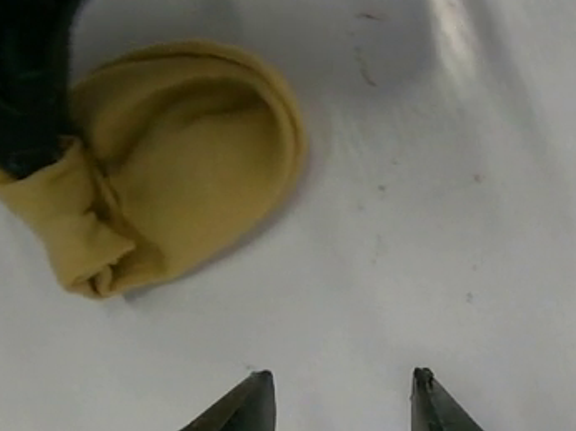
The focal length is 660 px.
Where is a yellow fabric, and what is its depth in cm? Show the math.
Location: (188, 153)
Edges: (40, 237), (282, 80)
Apparent span = sqrt((282 - 40)^2 + (237 - 80)^2) = 288 px
Physical span: about 9.3 cm
Depth = focal length * physical span / apparent span = 660 * 9.3 / 288 = 21.3 cm
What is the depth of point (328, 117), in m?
0.22
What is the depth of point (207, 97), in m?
0.21
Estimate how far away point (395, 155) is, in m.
0.22
